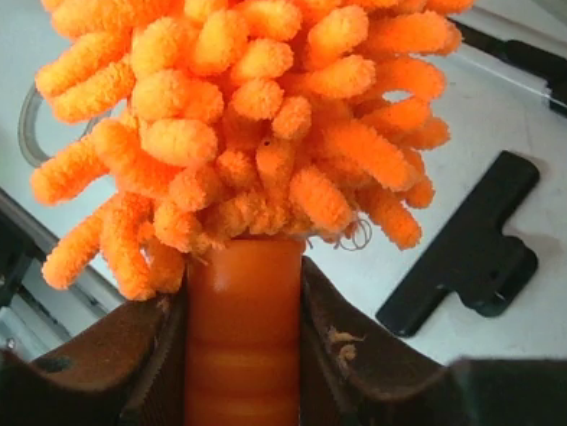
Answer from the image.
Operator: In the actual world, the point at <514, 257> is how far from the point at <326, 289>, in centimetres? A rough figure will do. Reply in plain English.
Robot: Roughly 16cm in a straight line.
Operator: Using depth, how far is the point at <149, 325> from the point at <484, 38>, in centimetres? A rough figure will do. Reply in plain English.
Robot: Looks like 25cm.
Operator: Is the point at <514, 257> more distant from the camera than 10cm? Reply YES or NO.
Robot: YES
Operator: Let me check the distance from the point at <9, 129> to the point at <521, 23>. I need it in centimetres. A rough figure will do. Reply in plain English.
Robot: It comes to 39cm.
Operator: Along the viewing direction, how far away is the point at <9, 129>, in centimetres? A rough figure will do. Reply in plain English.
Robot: I'd estimate 46cm.
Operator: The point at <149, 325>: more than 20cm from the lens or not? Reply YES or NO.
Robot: NO
